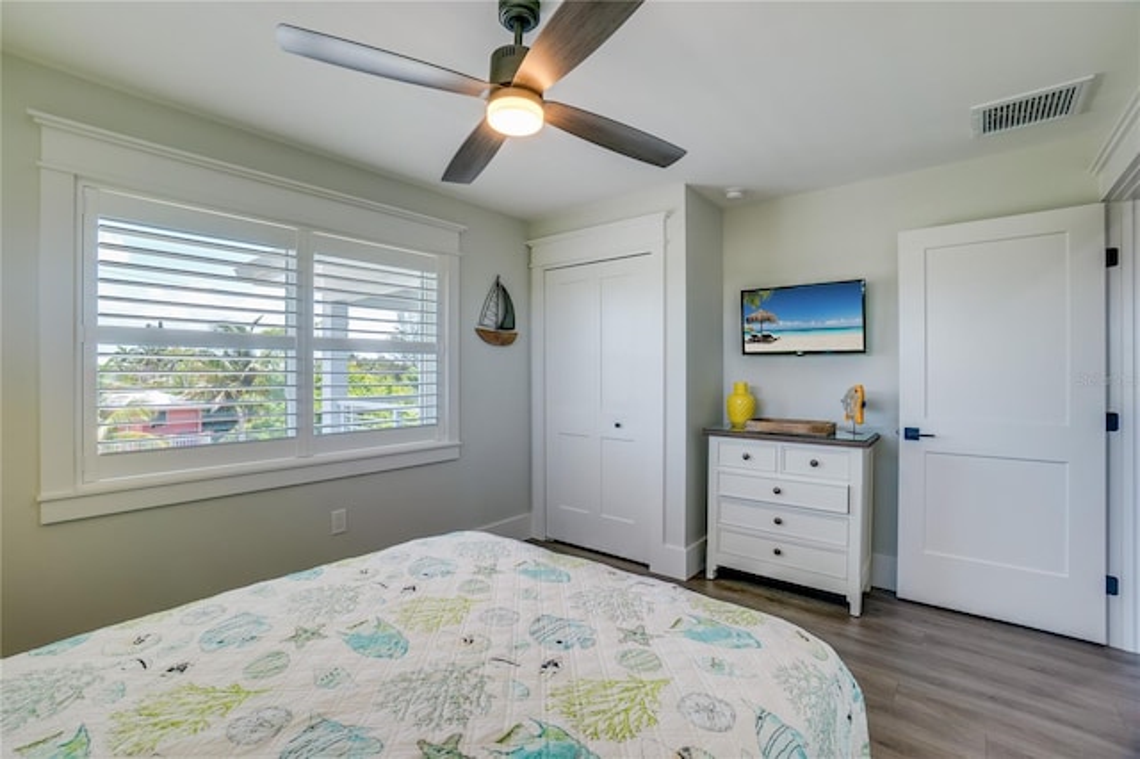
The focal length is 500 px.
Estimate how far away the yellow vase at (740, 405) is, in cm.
329.9
